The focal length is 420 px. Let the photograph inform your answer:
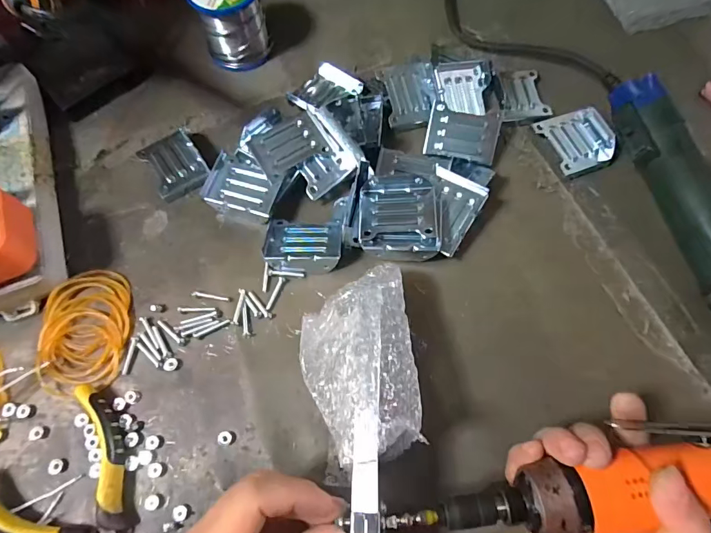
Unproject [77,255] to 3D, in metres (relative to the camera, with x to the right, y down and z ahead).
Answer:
(-0.224, -0.008, 0.338)

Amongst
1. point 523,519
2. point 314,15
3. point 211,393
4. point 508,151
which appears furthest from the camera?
point 314,15

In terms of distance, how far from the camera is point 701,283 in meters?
0.303

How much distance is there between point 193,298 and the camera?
1.045 ft

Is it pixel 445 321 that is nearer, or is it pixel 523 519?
pixel 523 519

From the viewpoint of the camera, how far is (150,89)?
0.395 m

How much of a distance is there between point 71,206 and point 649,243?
1.557 ft

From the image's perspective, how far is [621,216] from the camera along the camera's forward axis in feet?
1.111

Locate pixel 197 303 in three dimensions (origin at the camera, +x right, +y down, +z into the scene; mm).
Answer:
(-120, 28, 317)

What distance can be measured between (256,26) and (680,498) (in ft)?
1.507

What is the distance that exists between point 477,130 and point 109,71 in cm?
34.1

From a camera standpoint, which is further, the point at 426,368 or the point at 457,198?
the point at 457,198

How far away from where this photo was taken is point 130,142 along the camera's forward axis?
37.9 cm

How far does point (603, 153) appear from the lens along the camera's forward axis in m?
0.352

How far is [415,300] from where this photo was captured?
311 mm

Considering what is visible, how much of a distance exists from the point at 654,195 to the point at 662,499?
237 millimetres

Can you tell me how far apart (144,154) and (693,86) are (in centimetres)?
50.0

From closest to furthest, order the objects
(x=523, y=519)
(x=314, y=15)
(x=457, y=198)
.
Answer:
(x=523, y=519) < (x=457, y=198) < (x=314, y=15)

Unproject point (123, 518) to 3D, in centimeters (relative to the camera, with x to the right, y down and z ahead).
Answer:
(-14.5, 15.8, 25.6)

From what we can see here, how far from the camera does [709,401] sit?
276 millimetres

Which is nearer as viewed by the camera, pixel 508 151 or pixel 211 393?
pixel 211 393

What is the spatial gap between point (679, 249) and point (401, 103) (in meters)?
0.250

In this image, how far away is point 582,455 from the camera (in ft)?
0.673
